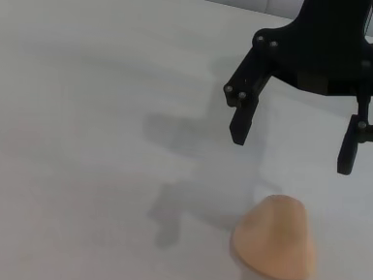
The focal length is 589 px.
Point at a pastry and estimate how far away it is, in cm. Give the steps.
Position in the image: (278, 236)
Opposite edges: (231, 249), (310, 234)
Apparent span = sqrt((310 - 231)^2 + (249 - 234)^2) = 80 px
Physical span: about 5.8 cm
Distance from the camera = focal length * physical span / apparent span = 589 * 5.8 / 80 = 42.7 cm
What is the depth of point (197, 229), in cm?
43.3
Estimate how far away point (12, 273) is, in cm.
37.0
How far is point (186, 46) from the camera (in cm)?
70.2
